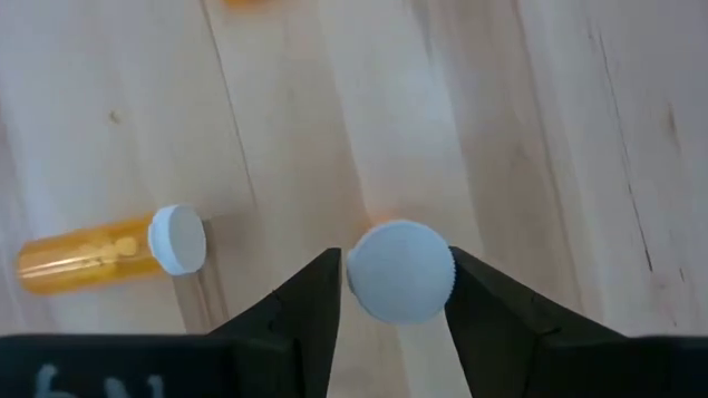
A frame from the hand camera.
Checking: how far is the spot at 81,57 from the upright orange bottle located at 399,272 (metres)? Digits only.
0.160
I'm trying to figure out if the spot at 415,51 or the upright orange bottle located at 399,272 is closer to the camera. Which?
upright orange bottle located at 399,272
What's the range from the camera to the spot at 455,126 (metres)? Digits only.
0.145
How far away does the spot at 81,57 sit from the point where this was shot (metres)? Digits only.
0.150
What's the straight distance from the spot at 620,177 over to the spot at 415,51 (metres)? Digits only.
0.097
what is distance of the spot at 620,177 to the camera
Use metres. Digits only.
0.143
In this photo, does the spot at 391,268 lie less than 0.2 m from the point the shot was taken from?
yep
